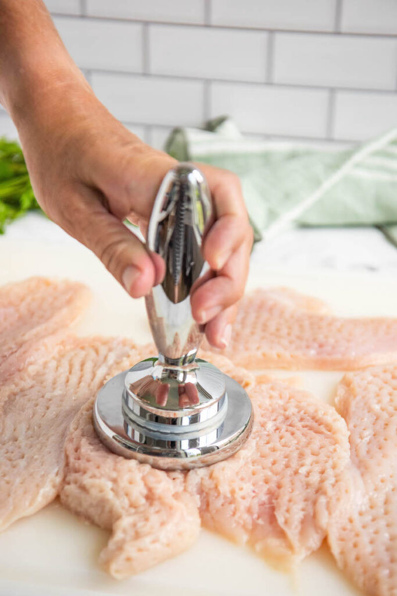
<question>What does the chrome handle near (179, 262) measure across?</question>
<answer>Approximately 30 millimeters</answer>
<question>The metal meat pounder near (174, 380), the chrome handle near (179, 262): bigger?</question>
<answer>The metal meat pounder</answer>
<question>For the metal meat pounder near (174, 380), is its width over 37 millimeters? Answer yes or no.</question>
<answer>Yes</answer>
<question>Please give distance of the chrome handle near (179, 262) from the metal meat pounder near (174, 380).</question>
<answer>Approximately 81 millimeters</answer>
